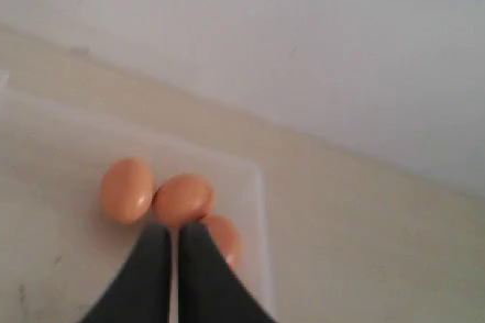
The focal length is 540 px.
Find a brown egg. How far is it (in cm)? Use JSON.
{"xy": [127, 182], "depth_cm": 43.5}
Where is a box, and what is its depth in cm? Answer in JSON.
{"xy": [0, 249], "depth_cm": 40.7}
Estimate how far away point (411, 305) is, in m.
0.509
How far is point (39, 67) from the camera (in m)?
0.584
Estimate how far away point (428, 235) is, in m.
0.596
